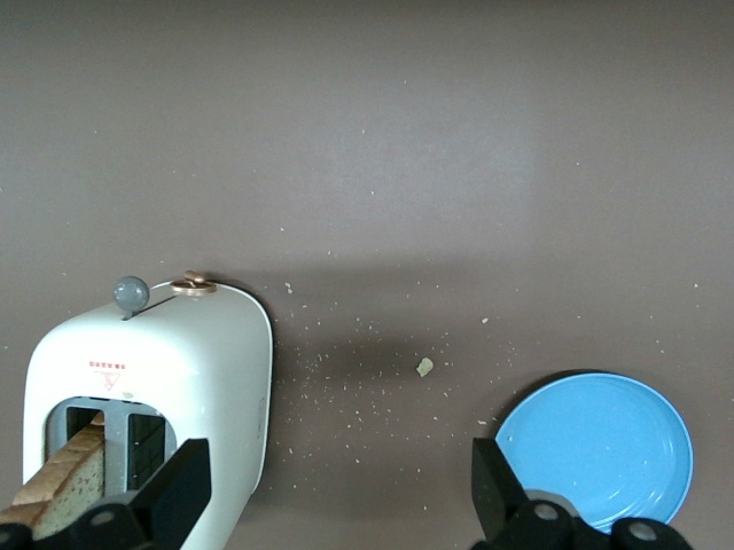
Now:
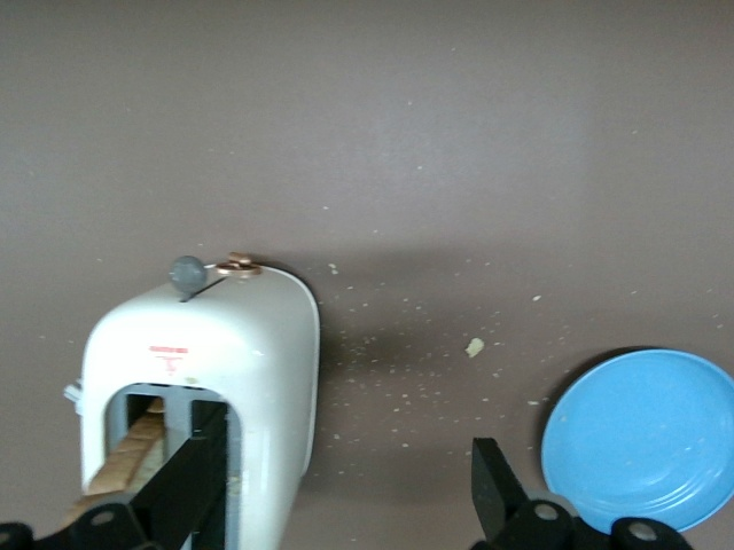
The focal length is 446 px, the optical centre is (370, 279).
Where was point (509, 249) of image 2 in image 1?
[459, 272]
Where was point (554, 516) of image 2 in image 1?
on the gripper
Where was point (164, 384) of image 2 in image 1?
[103, 398]
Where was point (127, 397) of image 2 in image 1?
[68, 409]
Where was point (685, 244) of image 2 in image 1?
[627, 272]
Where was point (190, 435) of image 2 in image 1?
[129, 448]
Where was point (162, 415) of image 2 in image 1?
[103, 427]
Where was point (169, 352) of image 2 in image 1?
[107, 367]
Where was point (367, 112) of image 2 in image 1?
[323, 139]
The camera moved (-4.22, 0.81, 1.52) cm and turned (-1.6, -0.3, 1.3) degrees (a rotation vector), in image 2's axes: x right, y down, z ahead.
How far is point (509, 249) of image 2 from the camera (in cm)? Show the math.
Match in image 1: (459, 272)
Lens distortion: small
With the camera's turn undone = (459, 272) rotated by (1.6, 0.3, -1.3) degrees = (461, 257)
Shift in x = 461 − 509 = -48 px
Pixels from centre = 461 − 370 = 91 px
Depth = (focal length × move right − pixels from centre × move ahead) / shift = (446 × (-4.22) − 91 × 1.52) / (-48) = (-1882.12 − 138.32) / (-48) = -2020.44 / (-48) = 42.1 cm
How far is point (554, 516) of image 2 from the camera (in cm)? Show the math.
Match in image 1: it moves with the camera, so can't triangulate
Estimated depth ≈ 10.1 cm
